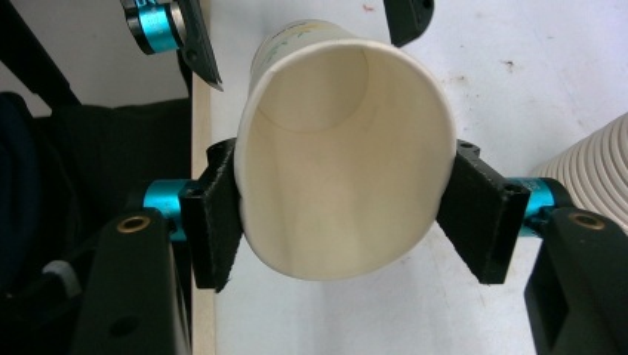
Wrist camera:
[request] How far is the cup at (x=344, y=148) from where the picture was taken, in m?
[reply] Approximately 0.14m.
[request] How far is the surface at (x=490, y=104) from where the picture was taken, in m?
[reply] Approximately 0.26m.
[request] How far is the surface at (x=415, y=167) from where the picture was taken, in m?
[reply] Approximately 0.10m.
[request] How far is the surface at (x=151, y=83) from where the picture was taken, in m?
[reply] Approximately 1.01m.
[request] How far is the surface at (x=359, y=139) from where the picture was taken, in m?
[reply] Approximately 0.14m.
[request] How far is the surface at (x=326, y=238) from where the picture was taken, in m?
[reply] Approximately 0.11m.
